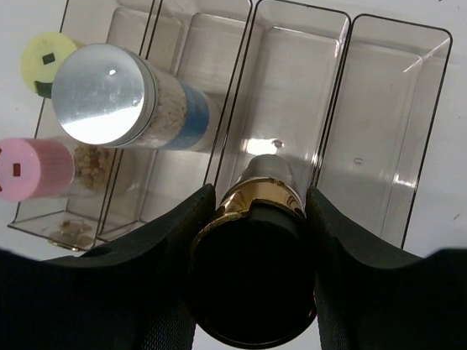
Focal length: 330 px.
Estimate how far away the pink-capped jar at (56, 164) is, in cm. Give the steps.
True size ≈ 4.5 cm
Edge pixels: (56, 138), (56, 196)
Size in pixels = 196 − 138 = 58 px
Distance = focal length × true size / size in pixels = 330 × 4.5 / 58 = 25.6 cm
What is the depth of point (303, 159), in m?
0.320
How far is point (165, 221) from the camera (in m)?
0.099
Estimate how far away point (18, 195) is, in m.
0.229
